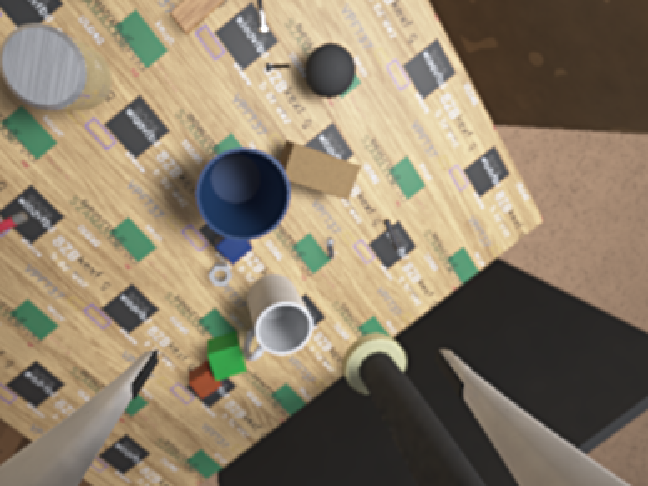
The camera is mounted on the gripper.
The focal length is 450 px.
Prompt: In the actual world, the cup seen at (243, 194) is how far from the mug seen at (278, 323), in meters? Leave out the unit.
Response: 0.175

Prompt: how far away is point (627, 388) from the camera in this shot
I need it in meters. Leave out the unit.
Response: 0.617

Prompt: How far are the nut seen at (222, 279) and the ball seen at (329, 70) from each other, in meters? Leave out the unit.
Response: 0.276

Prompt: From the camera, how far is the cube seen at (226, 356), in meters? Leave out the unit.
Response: 0.553

